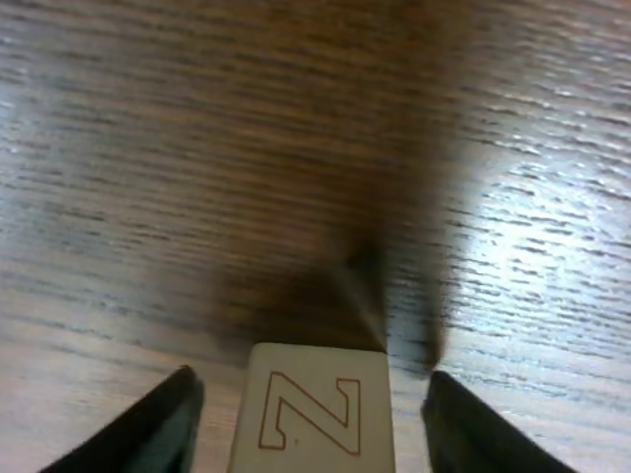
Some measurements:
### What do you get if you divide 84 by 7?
12

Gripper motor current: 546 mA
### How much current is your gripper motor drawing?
My gripper motor is drawing 546 mA.

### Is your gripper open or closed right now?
My gripper is open, with a gap on each side of the block.

### What's the distance to the table at (91, 157) from the camera position? Report lengths in m. Return JSON.
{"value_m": 0.065}

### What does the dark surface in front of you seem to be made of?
Wood with visible grain

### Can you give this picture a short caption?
Pale lettered block near gripper fingers

